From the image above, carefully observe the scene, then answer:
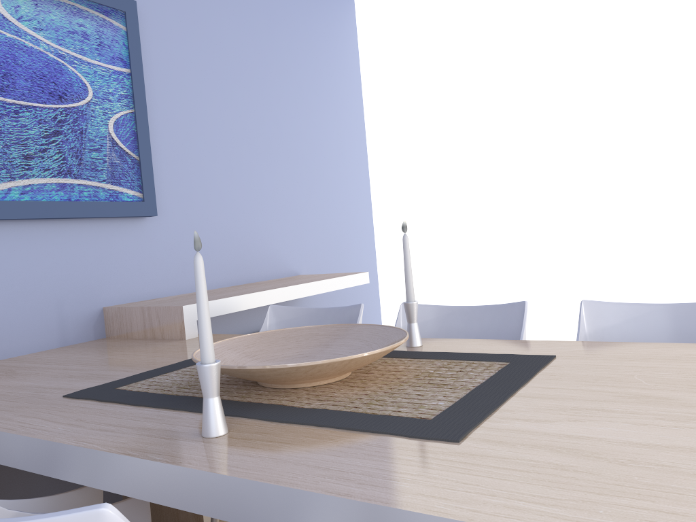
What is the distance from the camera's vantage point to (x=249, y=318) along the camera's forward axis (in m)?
3.10

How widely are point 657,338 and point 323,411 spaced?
1.09 metres

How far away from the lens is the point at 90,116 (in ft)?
7.59

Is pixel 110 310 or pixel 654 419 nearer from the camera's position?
pixel 654 419

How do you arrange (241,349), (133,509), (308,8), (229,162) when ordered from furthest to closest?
1. (308,8)
2. (229,162)
3. (241,349)
4. (133,509)

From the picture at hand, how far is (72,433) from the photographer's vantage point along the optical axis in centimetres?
111

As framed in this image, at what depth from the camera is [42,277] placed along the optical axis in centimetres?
219

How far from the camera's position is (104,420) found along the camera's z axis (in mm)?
1174

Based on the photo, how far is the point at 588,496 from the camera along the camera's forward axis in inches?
26.7

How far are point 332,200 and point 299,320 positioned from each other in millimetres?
1571

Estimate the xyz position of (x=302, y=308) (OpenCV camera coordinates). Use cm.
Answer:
(-18, 19, 237)

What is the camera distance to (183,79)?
9.22 feet

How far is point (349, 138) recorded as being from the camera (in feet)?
13.1

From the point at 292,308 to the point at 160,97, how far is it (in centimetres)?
115

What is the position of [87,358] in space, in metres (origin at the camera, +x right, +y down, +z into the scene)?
(-0.84, 0.31, 1.93)

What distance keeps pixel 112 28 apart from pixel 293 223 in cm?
142

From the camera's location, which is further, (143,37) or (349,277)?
(349,277)

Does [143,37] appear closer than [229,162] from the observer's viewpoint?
Yes

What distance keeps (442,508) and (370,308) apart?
345cm

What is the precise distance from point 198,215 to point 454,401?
6.66ft

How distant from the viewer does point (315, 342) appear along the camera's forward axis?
157cm

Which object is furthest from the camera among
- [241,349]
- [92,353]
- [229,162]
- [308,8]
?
[308,8]

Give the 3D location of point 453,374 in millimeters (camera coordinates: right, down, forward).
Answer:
(226, 243, 1295)
